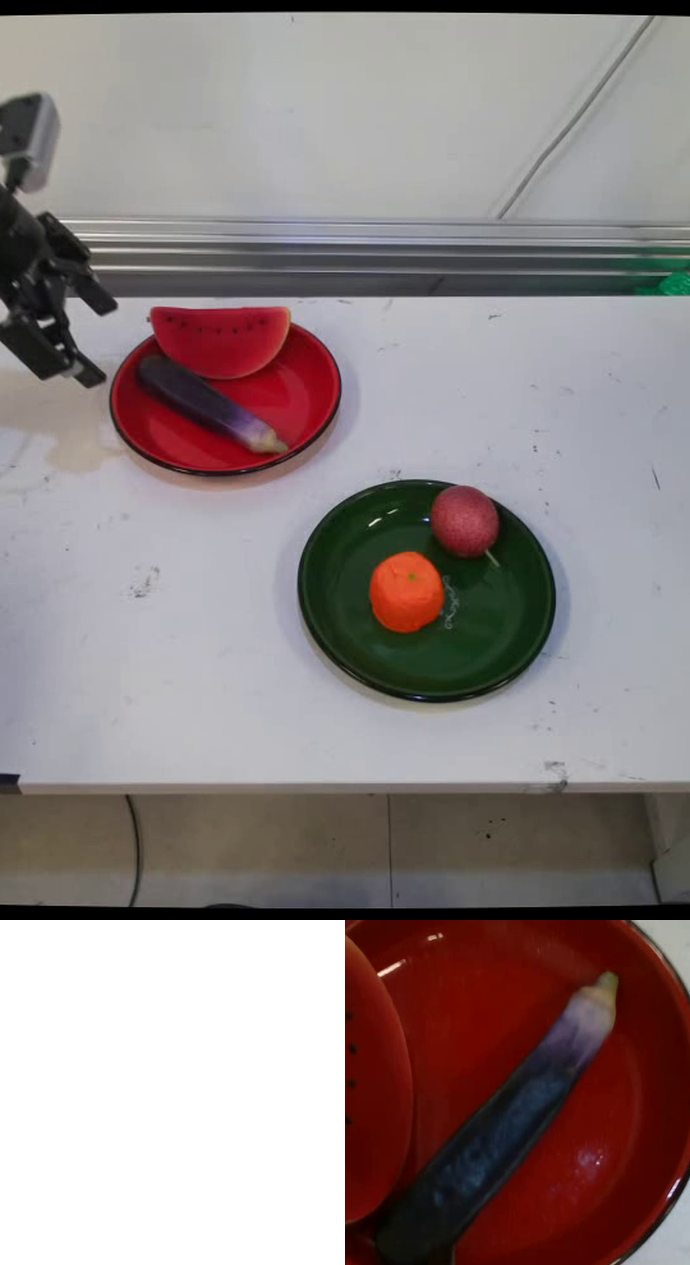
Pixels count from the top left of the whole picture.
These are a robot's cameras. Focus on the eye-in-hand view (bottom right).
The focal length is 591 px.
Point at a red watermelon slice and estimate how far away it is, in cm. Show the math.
Pixel: (347, 1078)
Endpoints: (346, 1225), (364, 956)
Span in pixels = √((364 - 346)² + (1225 - 956)²) = 270 px
Real span ≈ 13.9 cm
Distance = focal length · real span / span in pixels = 591 · 13.9 / 270 = 30.4 cm
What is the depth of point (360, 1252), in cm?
31.0
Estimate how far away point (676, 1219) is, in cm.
32.2
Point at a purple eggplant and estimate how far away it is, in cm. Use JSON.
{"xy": [494, 1141], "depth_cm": 29.9}
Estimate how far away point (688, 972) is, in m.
0.348
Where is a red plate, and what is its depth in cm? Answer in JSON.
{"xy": [632, 1115], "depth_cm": 33.1}
